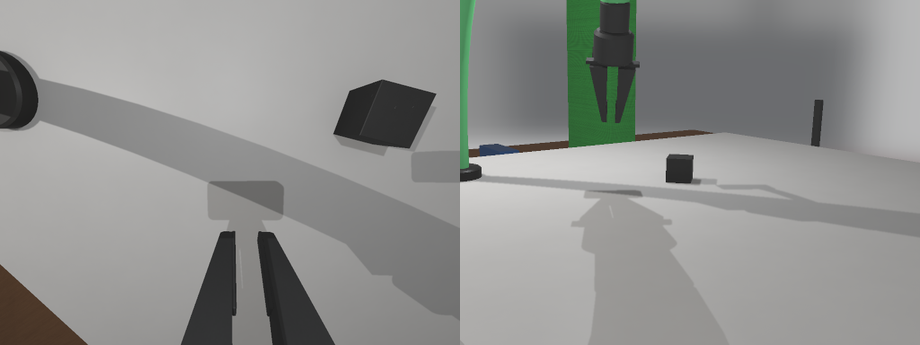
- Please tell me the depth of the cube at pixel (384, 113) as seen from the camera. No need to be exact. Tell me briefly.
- It's 164 millimetres away.
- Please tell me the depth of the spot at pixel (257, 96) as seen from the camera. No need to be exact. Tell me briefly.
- It's 211 millimetres away.
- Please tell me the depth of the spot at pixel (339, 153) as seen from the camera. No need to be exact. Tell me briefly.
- It's 222 millimetres away.
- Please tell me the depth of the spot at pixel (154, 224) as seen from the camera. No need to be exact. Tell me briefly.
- It's 256 millimetres away.
